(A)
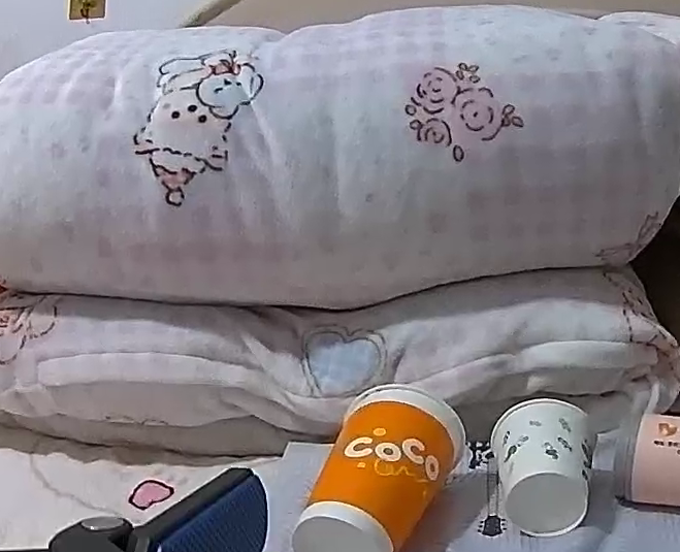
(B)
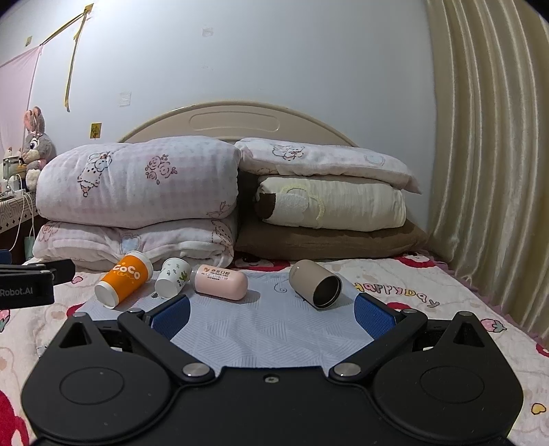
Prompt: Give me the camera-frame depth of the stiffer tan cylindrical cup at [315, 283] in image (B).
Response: 48.1 centimeters

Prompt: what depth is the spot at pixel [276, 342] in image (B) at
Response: 40.0 centimeters

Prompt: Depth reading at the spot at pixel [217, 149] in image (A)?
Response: 57.9 centimeters

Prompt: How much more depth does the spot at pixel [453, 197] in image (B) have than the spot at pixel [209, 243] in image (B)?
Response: 41.0 centimeters

